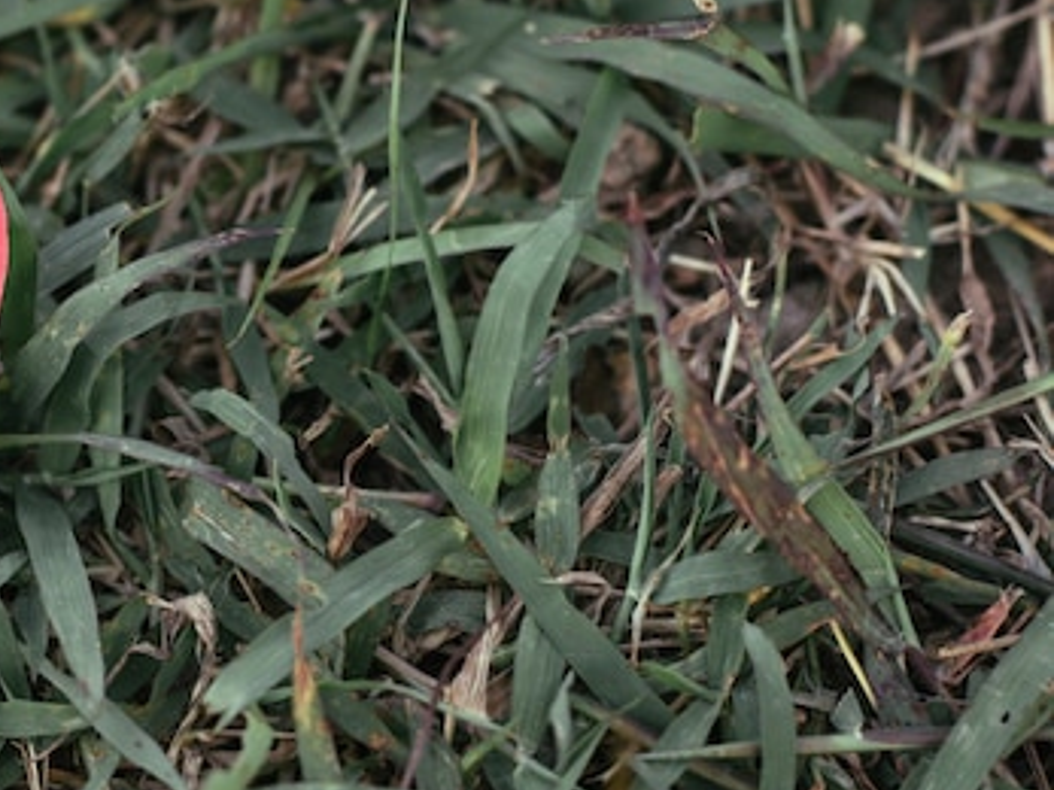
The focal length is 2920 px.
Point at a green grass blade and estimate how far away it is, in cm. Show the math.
Location: (511, 344)
Edge pixels: (466, 481), (569, 202)
Apparent span = sqrt((569 - 466)^2 + (481 - 202)^2) = 297 px
Actual span: about 4.0 cm
Depth = focal length * actual span / apparent span = 2920 * 4.0 / 297 = 39.3 cm
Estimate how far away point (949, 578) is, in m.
0.390
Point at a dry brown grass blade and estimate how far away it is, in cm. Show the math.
Location: (773, 508)
Edge pixels: (633, 217), (918, 721)
Apparent span = sqrt((918 - 633)^2 + (721 - 217)^2) = 579 px
Actual span: about 7.3 cm
Depth = focal length * actual span / apparent span = 2920 * 7.3 / 579 = 36.8 cm
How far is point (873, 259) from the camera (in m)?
0.426
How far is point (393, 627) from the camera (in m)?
0.391
